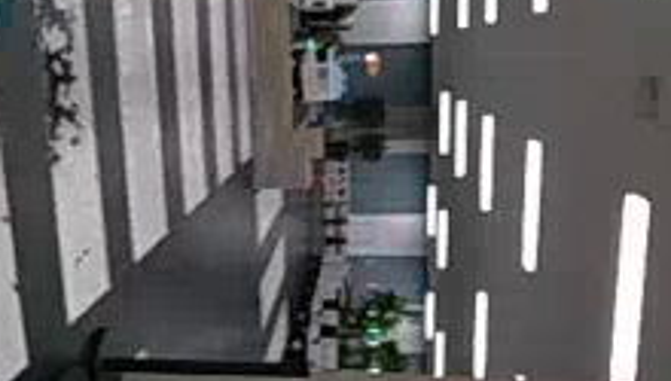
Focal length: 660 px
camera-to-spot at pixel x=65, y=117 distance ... 8 ft.
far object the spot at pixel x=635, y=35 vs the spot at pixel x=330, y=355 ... The spot at pixel x=330, y=355.
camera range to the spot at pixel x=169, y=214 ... 12 ft.
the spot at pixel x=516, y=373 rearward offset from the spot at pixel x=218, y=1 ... 6 ft.
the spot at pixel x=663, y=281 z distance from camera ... 12 ft.
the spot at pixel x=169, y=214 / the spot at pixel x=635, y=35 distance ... 10 ft.
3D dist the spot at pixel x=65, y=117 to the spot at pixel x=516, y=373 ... 19 ft.
